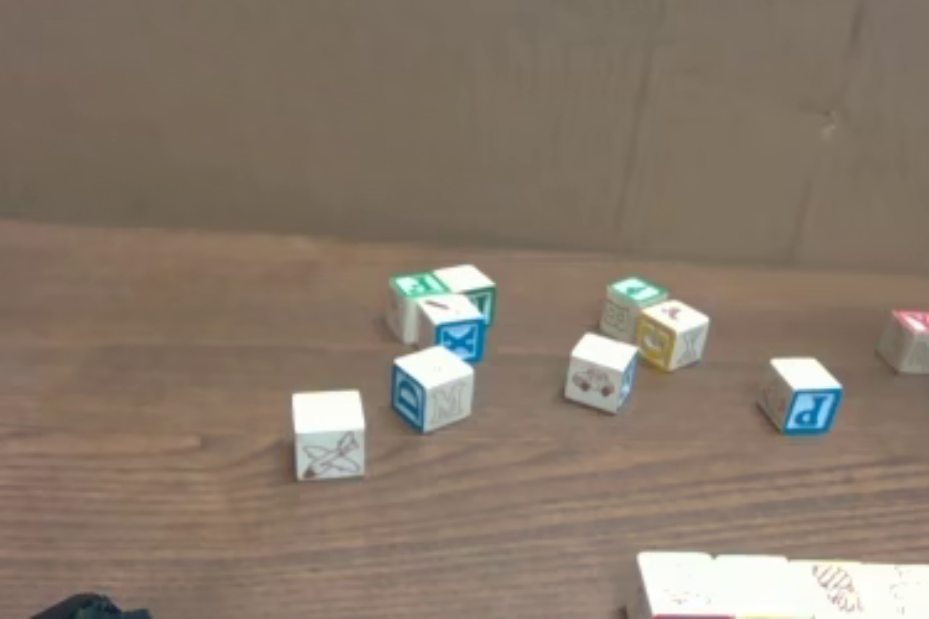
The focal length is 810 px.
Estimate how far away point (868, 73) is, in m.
0.58
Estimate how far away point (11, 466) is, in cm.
35.8
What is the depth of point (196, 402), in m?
0.41
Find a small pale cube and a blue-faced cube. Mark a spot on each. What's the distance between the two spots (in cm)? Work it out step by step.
Small pale cube: pixel (603, 365), depth ≈ 43.3 cm
Blue-faced cube: pixel (801, 392), depth ≈ 43.2 cm
Offset in the image plane ≈ 10.8 cm
Depth offset = 43.3 - 43.2 = 0.1 cm
Total distance = √(offset in the image plane² + depth offset²) = √(10.8² + 0.1²) = 10.8 cm
